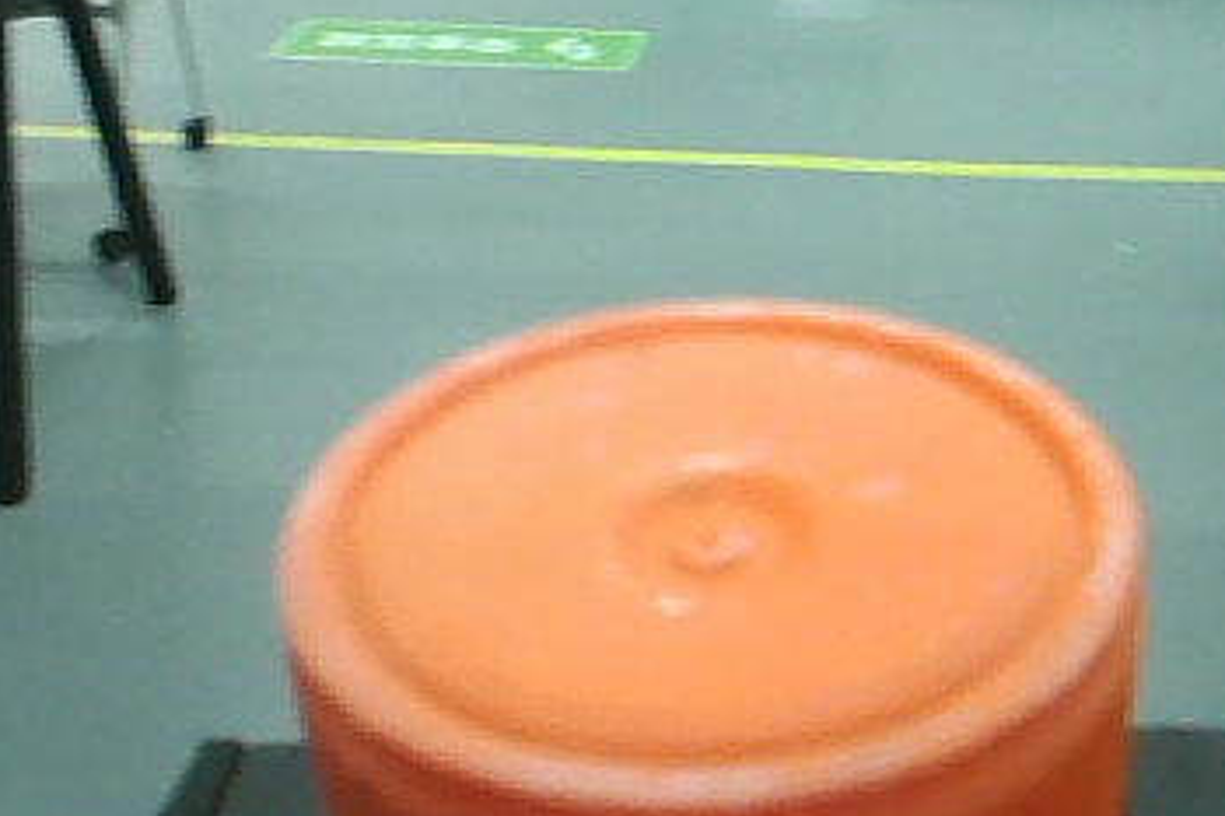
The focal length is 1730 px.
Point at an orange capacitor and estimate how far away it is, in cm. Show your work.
Pixel: (708, 611)
Opposite edges: (320, 787), (1125, 787)
Apparent size = 1125 - 320 = 805 px
Actual size ≈ 3.7 cm
Distance = focal length * actual size / apparent size = 1730 * 3.7 / 805 = 8.0 cm
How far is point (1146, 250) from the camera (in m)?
2.800
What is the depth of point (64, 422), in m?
2.271
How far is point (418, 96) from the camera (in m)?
3.425
